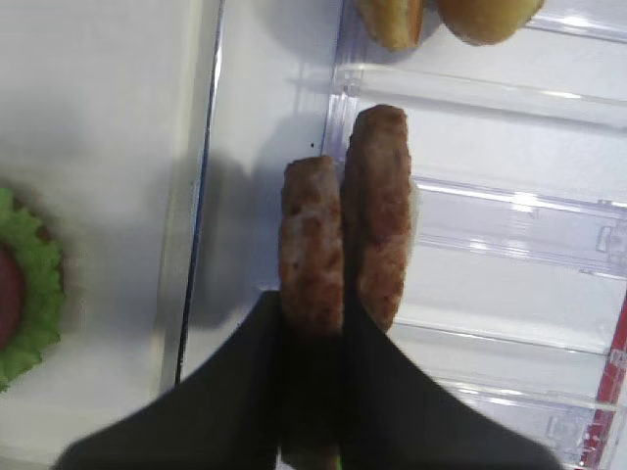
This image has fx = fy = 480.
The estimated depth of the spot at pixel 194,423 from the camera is six centimetres.
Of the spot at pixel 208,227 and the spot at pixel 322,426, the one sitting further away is the spot at pixel 208,227.
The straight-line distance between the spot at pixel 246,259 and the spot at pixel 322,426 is fifteen centimetres.
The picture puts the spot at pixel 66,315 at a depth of twenty-five centimetres.
